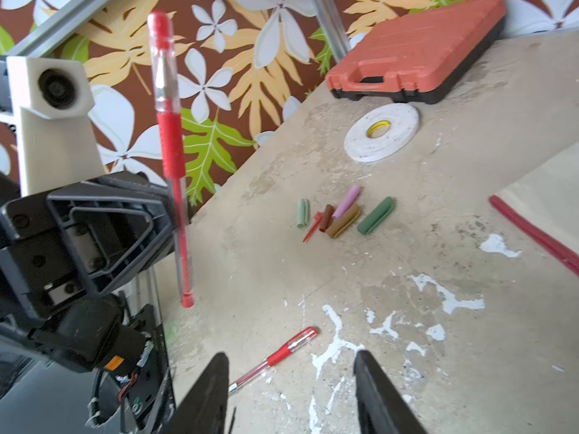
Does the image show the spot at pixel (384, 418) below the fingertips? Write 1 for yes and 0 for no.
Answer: 1.
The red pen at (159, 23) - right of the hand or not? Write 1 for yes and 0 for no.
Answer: 0
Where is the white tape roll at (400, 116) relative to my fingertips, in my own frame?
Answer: 0.185 m to the right / 0.012 m up / 0.397 m forward.
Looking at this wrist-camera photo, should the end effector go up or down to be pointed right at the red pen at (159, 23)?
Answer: Up.
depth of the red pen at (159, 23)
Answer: 0.109 m.
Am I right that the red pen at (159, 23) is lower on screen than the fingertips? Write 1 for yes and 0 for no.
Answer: 0.
